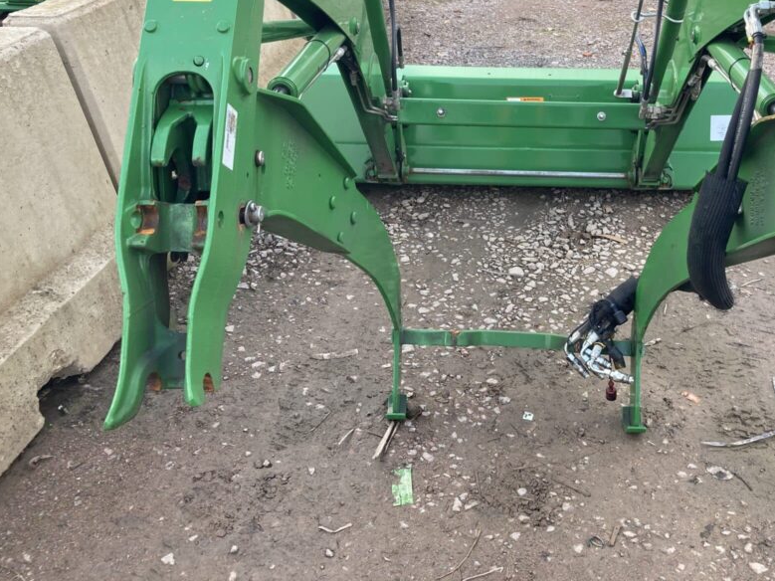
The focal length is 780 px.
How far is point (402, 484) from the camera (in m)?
2.672
